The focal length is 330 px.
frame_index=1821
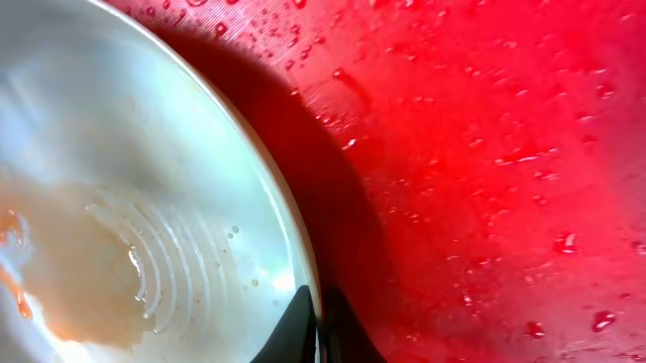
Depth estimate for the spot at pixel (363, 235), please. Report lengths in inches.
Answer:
4 in
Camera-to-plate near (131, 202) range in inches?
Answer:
4 in
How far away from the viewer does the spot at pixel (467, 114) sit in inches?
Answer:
3 in
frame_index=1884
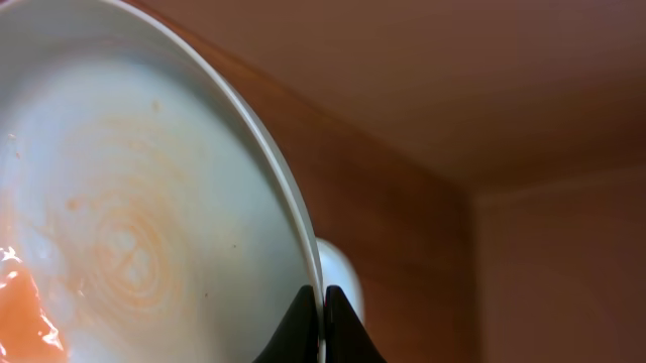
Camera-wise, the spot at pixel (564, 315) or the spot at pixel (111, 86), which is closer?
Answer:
the spot at pixel (111, 86)
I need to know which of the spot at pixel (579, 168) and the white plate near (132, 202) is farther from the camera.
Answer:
the spot at pixel (579, 168)
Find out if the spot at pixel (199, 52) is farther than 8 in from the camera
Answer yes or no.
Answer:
yes
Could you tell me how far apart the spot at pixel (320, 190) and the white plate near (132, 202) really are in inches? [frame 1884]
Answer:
15 in
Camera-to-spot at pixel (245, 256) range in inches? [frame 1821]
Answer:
4 in
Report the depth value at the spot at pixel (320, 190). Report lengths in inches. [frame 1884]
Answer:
20 in
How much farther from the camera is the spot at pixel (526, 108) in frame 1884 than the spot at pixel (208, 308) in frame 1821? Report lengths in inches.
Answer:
14 in
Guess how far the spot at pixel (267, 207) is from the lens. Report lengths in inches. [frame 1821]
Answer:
4 in
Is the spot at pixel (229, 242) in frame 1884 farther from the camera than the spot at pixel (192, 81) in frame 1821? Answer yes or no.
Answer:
yes
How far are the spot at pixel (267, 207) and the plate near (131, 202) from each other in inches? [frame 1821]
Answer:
2 in
